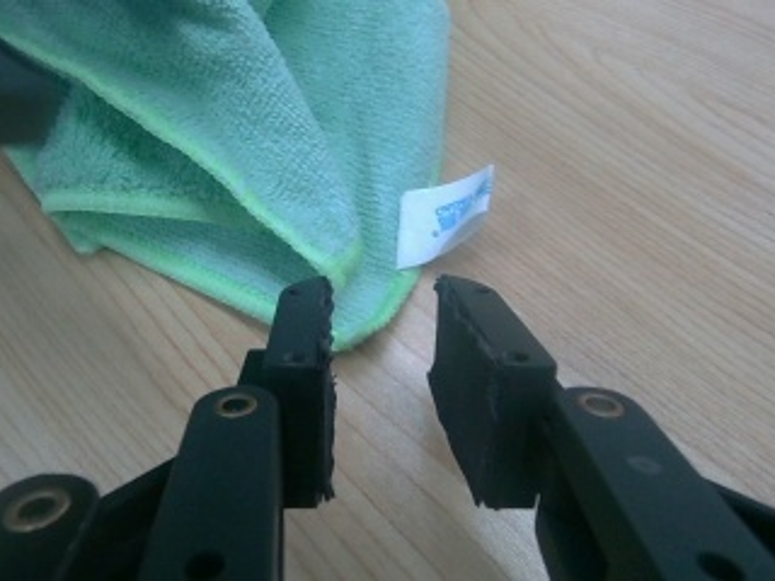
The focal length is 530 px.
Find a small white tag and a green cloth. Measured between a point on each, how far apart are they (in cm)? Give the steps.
Small white tag: at (444, 211), depth ≈ 14.5 cm
Green cloth: at (233, 153), depth ≈ 13.5 cm
Difference across the image ≈ 5.8 cm
Depth difference = 14.5 − 13.5 = 1.0 cm
Total distance = √(difference across the image² + depth difference²) = √(5.8² + 1.0²) = 5.9 cm
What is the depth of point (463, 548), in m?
0.117
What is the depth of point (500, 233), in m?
0.152
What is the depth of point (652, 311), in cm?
13.5
